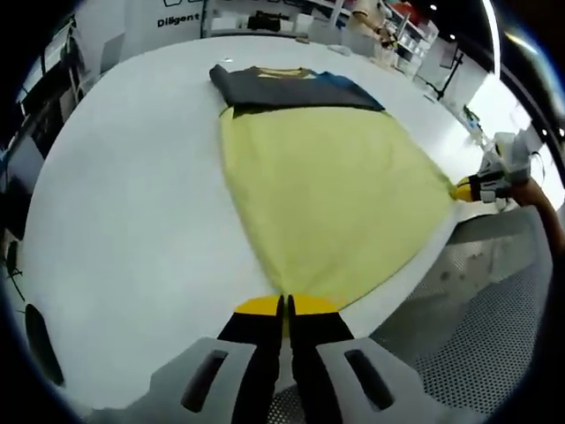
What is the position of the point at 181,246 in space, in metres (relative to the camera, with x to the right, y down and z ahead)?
(-0.078, 0.026, 0.122)

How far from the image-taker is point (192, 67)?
0.992 feet

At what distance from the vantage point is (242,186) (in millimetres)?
159

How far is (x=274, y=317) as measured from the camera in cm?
8.3

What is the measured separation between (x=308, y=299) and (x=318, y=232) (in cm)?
6.2

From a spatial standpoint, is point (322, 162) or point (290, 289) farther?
point (322, 162)

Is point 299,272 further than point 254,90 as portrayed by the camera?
No

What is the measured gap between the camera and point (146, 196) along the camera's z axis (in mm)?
135

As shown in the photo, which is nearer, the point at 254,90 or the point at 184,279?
the point at 184,279

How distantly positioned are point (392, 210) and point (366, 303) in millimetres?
106

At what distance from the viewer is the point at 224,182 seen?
158 millimetres

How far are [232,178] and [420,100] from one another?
3.301 feet

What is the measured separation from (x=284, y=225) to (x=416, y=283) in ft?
0.47

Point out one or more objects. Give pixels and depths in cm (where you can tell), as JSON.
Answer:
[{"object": "wall sign", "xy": [181, 19]}, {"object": "white table", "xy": [131, 202], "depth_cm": 12.8}, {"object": "yellow garment", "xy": [327, 194], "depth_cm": 17.3}]

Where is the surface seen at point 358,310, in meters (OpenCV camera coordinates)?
(0.056, 0.077, 0.123)

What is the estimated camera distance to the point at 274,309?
0.09 metres

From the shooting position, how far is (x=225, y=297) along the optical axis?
0.11 metres

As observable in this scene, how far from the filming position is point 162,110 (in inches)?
7.84
